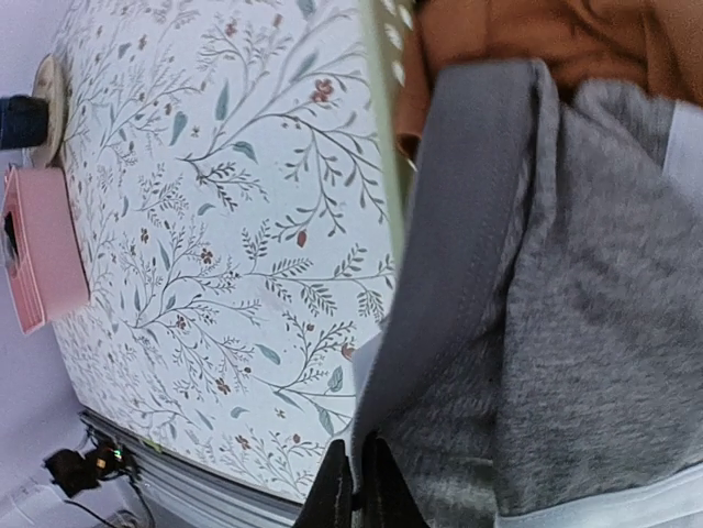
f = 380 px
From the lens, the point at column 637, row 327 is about 88 mm away.
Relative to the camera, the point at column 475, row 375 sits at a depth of 110 mm.
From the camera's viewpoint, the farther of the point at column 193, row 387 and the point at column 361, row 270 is the point at column 193, row 387.
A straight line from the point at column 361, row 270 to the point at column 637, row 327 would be 157 mm long.
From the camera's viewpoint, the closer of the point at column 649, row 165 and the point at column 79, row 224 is the point at column 649, row 165.
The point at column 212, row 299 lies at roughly 300 mm from the camera.
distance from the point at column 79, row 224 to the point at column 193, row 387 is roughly 304 mm
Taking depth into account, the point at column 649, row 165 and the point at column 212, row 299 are 304 mm apart.
